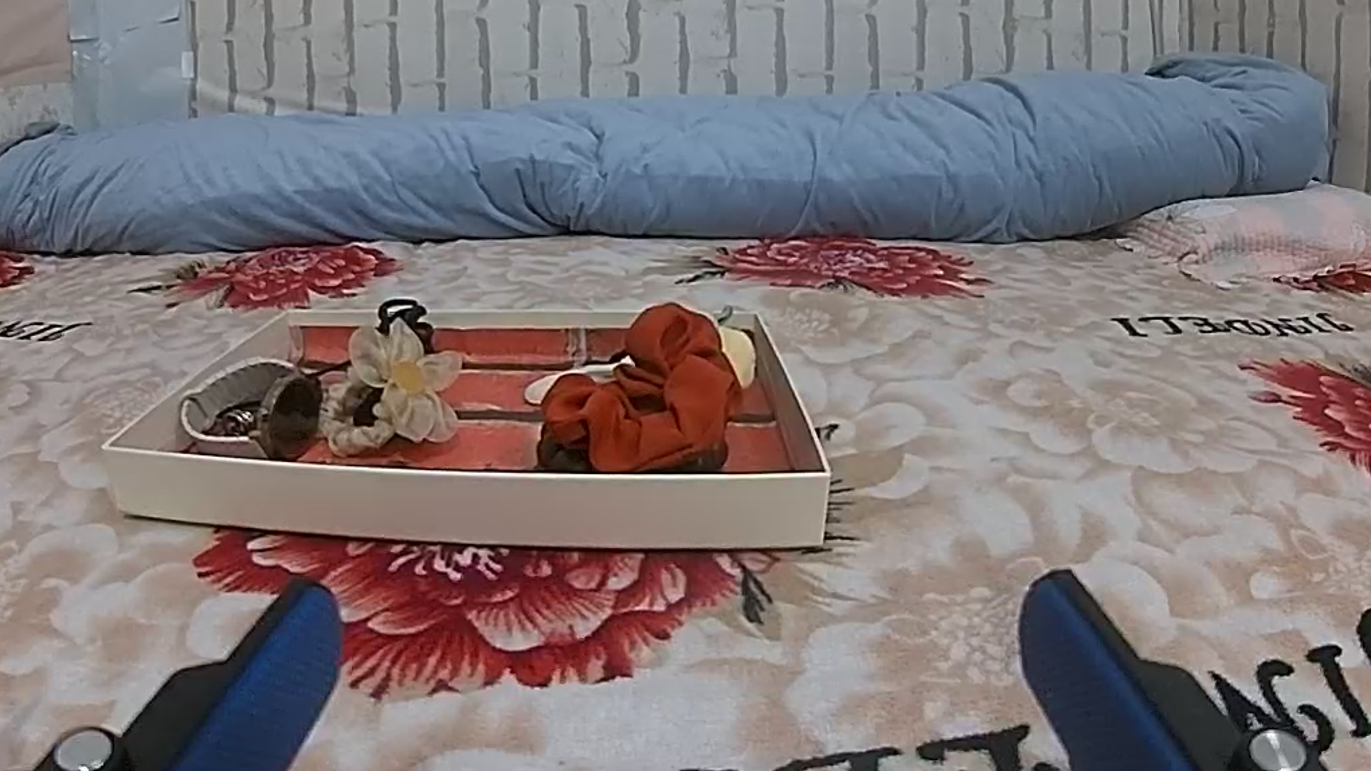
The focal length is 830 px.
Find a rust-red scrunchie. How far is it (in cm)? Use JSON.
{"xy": [642, 402], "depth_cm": 37.8}
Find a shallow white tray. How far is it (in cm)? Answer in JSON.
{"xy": [461, 509], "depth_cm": 32.4}
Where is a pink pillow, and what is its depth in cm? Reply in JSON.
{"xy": [1293, 234], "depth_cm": 78.5}
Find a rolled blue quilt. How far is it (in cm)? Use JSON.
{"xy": [649, 173], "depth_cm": 93.0}
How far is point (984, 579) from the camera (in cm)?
30.2
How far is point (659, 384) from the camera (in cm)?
38.5
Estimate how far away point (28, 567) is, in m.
0.274
